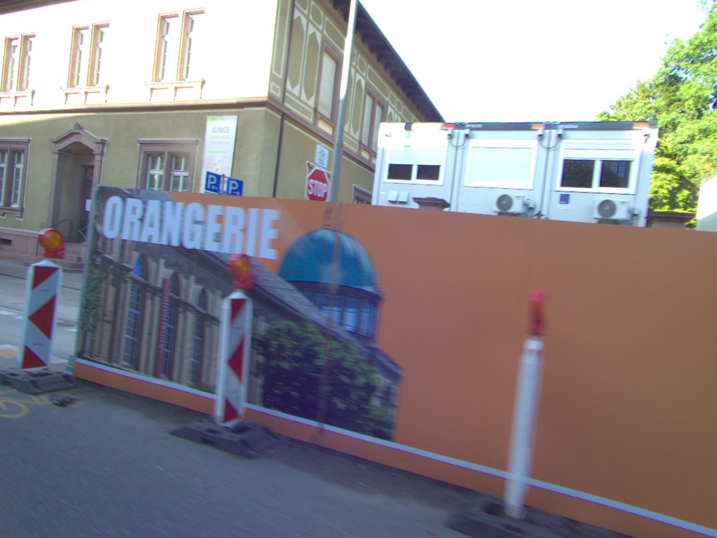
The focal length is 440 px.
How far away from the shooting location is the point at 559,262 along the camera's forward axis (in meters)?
3.03

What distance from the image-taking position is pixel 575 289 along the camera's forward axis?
9.81 ft

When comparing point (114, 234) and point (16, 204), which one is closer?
point (114, 234)

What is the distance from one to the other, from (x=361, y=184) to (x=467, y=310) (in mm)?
16765

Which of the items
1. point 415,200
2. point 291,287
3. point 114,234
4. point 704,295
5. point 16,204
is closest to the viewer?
point 704,295

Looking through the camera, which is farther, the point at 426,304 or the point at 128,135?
the point at 128,135

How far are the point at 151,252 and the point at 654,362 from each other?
4397 millimetres

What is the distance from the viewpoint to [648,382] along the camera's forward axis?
2756mm

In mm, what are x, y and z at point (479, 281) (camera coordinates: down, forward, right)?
(89, 3195, 889)

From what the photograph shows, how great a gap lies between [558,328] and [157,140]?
1532 centimetres

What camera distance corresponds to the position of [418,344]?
334cm

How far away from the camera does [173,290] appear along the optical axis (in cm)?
434

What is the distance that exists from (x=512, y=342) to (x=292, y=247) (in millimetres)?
1888

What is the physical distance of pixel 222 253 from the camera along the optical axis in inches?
161

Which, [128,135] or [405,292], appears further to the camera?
[128,135]

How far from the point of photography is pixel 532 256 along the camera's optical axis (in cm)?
310

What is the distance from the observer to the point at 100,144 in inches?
642

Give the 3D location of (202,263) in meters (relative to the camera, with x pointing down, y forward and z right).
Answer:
(-0.04, 4.19, -1.44)

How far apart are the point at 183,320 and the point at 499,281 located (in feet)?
9.63

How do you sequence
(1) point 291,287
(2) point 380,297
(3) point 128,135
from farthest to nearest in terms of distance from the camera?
(3) point 128,135
(1) point 291,287
(2) point 380,297

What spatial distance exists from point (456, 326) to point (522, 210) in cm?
908

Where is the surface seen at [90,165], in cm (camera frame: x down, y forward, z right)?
(-379, 1766, -1022)

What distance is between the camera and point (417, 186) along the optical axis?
1295 centimetres
